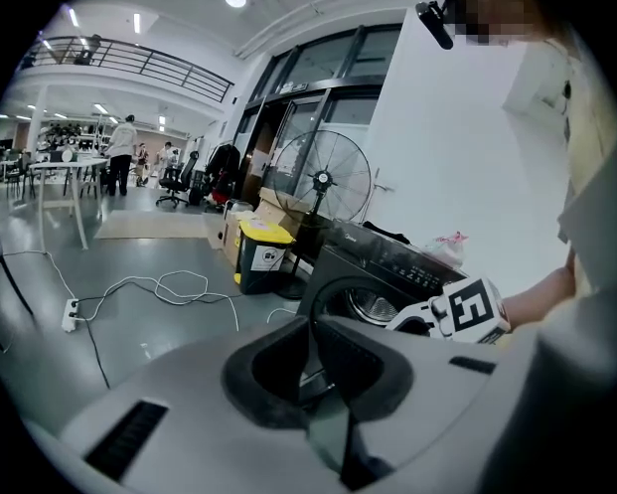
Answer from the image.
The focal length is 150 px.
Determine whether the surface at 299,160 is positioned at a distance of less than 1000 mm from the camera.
No.
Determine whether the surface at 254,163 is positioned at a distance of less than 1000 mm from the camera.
No.
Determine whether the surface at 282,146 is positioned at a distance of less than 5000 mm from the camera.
Yes.
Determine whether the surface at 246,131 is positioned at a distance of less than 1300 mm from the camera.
No.
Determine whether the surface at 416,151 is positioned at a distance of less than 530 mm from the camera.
No.
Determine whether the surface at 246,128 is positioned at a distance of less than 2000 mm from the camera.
No.
